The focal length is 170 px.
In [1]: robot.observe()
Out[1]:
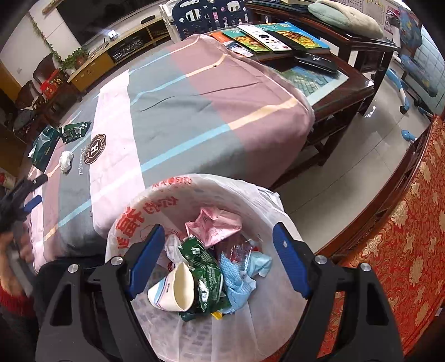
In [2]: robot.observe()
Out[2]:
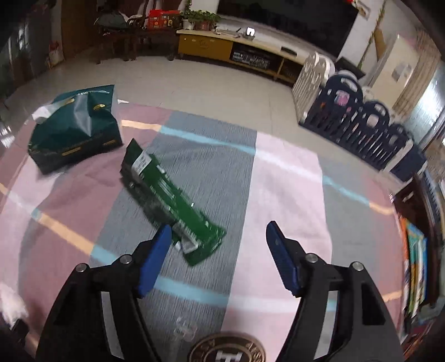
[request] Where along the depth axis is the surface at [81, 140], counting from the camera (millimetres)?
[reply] 164
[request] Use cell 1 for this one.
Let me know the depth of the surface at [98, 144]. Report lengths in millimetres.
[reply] 314
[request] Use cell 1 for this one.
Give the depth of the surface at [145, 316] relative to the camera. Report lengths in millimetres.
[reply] 192
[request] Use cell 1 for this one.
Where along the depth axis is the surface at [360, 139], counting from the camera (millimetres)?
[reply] 672
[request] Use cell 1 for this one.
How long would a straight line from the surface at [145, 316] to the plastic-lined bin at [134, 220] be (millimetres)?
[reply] 166
